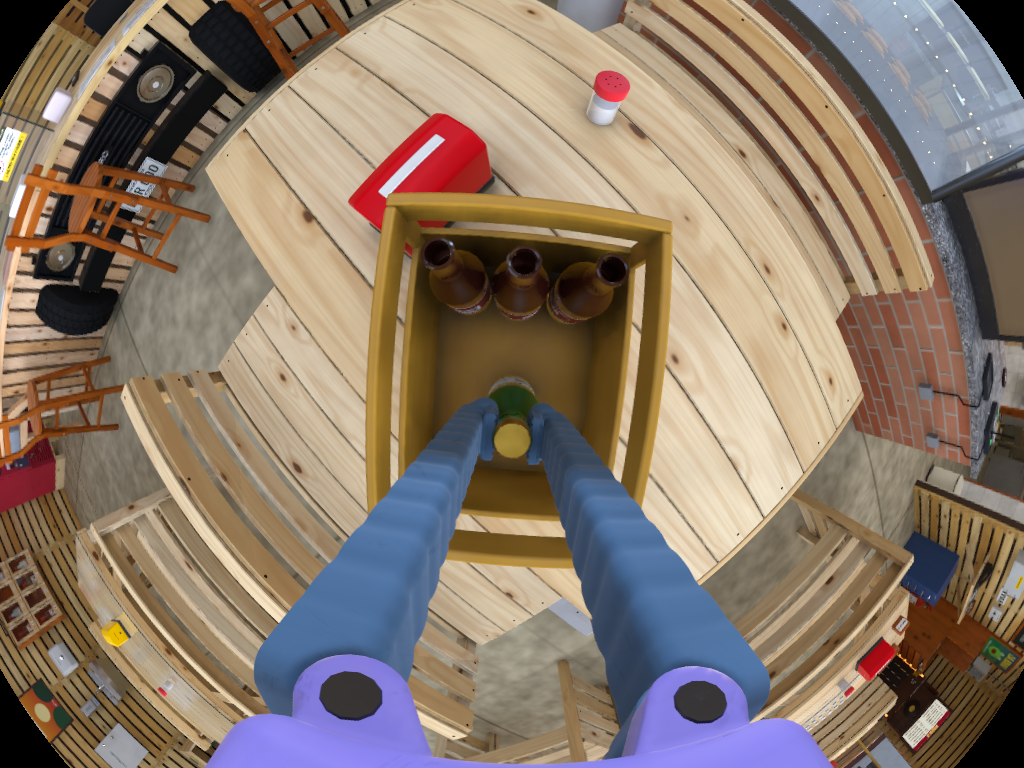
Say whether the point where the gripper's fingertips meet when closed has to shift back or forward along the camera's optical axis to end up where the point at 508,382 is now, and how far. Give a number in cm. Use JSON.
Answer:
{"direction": "forward", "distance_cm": 8.4}

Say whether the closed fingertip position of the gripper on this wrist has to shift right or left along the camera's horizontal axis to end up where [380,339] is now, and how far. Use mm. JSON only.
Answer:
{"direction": "left", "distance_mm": 100}

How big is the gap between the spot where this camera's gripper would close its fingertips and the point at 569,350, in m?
0.22

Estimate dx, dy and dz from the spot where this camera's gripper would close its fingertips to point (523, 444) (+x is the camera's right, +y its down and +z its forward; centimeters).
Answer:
(0.9, 0.6, -4.0)

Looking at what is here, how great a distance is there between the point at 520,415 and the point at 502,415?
1.6cm

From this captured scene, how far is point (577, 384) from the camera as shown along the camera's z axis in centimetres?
49.0

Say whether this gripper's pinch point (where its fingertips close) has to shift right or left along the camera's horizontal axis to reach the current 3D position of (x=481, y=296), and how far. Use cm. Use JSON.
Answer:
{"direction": "left", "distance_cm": 3.3}

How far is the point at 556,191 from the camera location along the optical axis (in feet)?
1.53

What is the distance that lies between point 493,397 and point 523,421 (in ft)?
0.23

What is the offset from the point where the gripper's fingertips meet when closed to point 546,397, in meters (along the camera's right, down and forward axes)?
(0.048, -0.020, 0.191)

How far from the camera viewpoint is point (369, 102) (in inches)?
17.45

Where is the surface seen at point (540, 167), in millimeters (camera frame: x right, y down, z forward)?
(43, -326, 462)

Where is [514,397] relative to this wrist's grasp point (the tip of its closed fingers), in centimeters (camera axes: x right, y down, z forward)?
(0.3, -2.6, 3.2)

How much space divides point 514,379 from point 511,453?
0.17 metres

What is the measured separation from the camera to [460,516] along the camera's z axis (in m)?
0.81

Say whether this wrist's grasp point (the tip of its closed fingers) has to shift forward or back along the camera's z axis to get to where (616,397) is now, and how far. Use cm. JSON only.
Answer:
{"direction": "forward", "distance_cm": 5.2}

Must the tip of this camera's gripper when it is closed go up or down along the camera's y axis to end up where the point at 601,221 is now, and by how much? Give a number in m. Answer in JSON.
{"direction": "up", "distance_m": 0.164}

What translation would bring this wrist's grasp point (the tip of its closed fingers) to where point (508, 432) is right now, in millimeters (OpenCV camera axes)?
(-2, -3, -42)

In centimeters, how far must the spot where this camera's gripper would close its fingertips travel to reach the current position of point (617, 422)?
12.0

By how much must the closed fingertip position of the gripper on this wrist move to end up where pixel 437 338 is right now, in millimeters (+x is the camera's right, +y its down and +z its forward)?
(-102, -101, 174)
